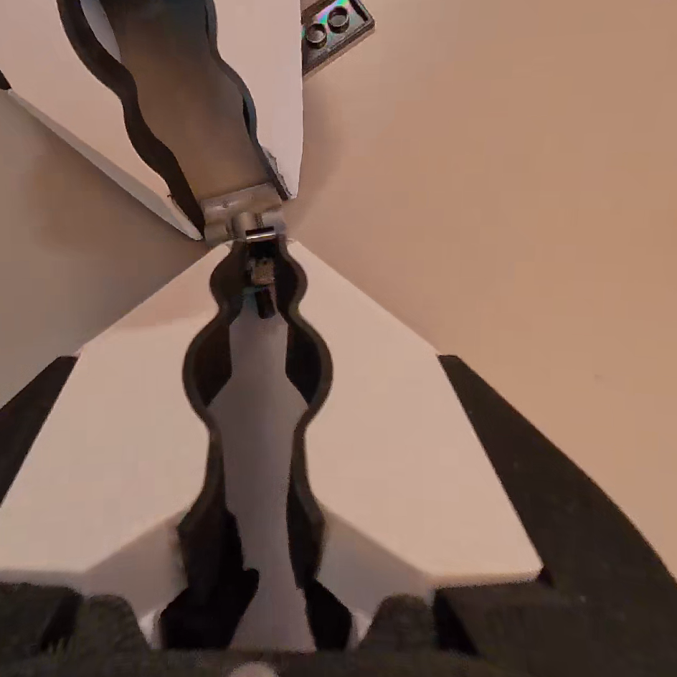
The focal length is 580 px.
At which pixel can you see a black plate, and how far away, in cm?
(335,29), 17.0 cm

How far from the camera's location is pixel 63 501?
6.8 cm

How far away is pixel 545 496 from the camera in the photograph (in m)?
0.078

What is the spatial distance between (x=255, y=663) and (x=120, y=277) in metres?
0.142

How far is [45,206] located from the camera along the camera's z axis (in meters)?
0.172

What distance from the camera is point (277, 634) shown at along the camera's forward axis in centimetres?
17.4

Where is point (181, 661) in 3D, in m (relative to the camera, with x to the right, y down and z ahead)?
(-0.015, 0.029, 0.052)

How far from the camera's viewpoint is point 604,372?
17.4 centimetres

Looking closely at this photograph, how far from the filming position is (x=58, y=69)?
121mm

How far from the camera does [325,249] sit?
0.567 ft

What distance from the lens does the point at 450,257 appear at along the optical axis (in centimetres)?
17.3

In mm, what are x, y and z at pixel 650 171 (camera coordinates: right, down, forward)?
(85, -48, 173)
